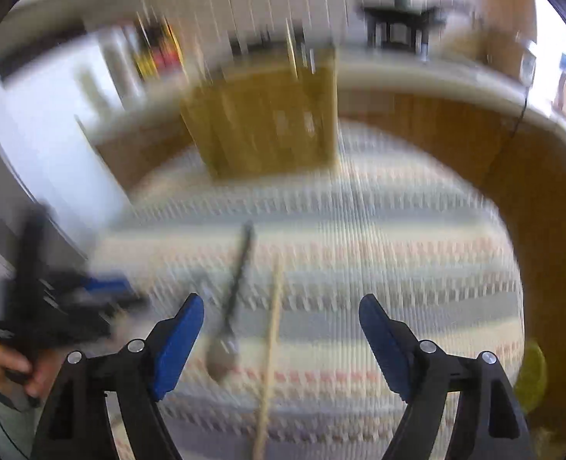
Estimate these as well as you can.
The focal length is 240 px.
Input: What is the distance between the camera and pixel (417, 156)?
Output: 316 mm
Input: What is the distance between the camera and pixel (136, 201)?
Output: 361 mm
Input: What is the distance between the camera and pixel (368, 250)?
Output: 238 mm
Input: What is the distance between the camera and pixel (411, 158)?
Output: 314 mm
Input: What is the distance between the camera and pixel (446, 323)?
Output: 175 mm
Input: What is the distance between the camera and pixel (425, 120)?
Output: 446 mm
